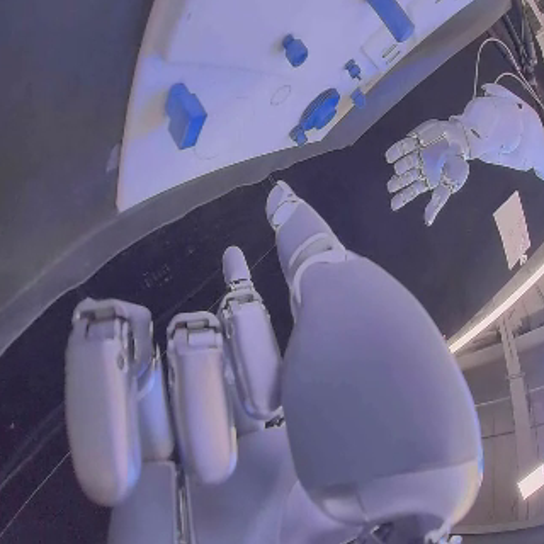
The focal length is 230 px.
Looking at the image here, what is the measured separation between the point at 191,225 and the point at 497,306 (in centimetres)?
290.8

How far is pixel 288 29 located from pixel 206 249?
2.513ft

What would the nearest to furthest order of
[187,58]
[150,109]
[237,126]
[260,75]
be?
[187,58]
[150,109]
[260,75]
[237,126]

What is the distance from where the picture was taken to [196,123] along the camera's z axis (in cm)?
11.1

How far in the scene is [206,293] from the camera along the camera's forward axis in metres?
0.81

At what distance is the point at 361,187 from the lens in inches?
39.85

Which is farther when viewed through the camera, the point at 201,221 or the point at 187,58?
the point at 201,221

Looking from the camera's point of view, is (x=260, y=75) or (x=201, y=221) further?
(x=201, y=221)

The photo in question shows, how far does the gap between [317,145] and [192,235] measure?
1.673 feet

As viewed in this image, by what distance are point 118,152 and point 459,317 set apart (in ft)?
4.95

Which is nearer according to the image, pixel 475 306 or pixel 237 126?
pixel 237 126

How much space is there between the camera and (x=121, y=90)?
0.09 metres

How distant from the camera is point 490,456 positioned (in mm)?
1497

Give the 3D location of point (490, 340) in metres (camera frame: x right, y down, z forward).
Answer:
(2.840, 0.701, 2.067)

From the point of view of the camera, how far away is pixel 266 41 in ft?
0.36

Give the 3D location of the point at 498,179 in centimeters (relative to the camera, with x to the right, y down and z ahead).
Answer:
(116.9, -42.1, 79.0)

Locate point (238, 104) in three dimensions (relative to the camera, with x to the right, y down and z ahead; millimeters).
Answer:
(-30, -110, 171)

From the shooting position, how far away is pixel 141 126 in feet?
0.38

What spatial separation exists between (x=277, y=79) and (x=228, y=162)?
4.15 inches

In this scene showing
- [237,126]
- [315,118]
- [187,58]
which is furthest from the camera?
[315,118]

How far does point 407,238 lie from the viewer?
1.01 meters

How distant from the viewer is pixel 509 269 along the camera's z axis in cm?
86.0

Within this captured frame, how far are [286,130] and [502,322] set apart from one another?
3.22m
